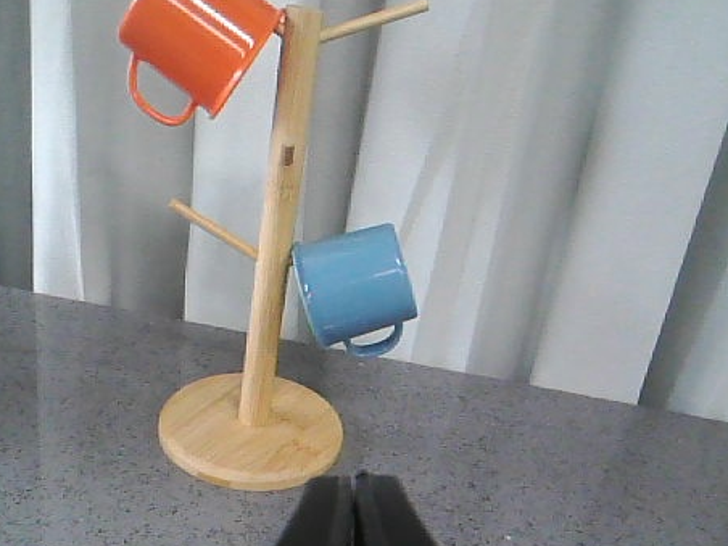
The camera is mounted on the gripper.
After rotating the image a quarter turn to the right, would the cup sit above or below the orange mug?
below
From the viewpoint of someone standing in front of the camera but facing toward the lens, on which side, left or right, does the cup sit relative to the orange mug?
left
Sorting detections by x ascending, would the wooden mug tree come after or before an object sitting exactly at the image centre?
before
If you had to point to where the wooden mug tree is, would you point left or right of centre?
left
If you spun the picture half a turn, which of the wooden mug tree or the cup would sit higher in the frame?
the wooden mug tree
